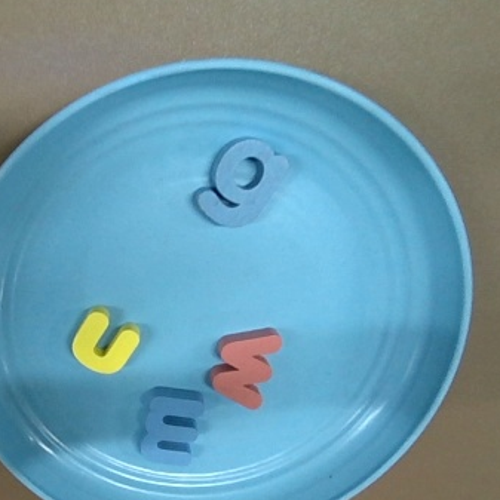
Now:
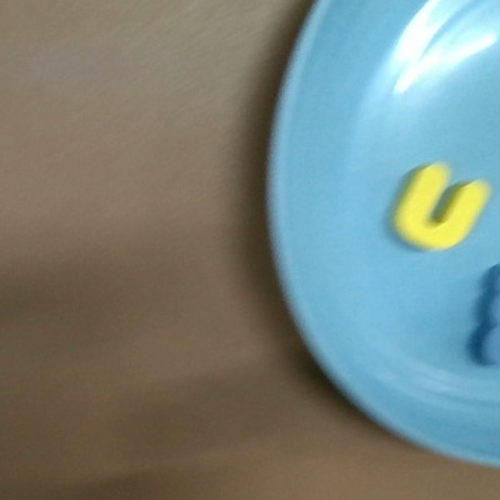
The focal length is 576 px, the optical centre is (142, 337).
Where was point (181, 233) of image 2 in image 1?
out of view
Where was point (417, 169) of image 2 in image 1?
[91, 310]
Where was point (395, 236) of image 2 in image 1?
[73, 356]
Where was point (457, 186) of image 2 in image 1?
[121, 328]
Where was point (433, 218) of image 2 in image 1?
[102, 349]
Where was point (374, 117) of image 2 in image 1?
[56, 265]
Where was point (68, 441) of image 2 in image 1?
out of view
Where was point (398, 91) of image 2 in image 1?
[77, 248]
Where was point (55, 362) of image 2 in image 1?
out of view
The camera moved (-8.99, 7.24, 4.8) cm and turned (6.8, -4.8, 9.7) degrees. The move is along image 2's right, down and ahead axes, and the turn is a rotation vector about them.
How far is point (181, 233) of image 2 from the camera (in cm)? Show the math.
In image 1: out of view, so can't triangulate
Depth ≈ 19.4 cm
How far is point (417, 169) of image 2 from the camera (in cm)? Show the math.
In image 1: (91, 310)
Lens distortion: small
Corrected for the turn = (91, 310) rotated by (-6.8, 4.8, -9.7) degrees = (141, 383)
Shift in x = 141 - 417 = -276 px
Pixels from centre = 141 - 142 = -1 px
Depth = (focal length * move right - pixels from centre * move ahead) / shift = (576 * (-8.99) - (-1) * 4.8) / (-276) = (-5178.24 - (-4.8)) / (-276) = -5173.44 / (-276) = 18.7 cm
